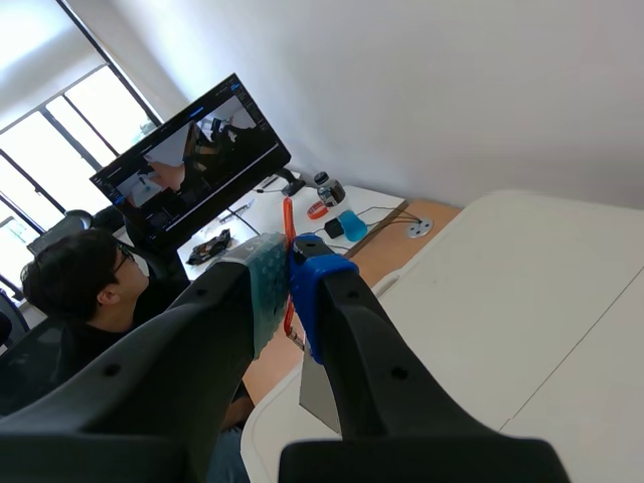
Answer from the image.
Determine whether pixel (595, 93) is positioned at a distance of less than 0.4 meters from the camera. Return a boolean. false
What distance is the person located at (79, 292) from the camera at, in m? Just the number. 0.923
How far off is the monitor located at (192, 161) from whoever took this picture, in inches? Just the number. 55.7
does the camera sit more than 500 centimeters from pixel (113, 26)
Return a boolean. false
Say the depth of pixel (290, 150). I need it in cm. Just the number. 180.6
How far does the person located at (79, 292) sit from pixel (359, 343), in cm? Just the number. 104.1
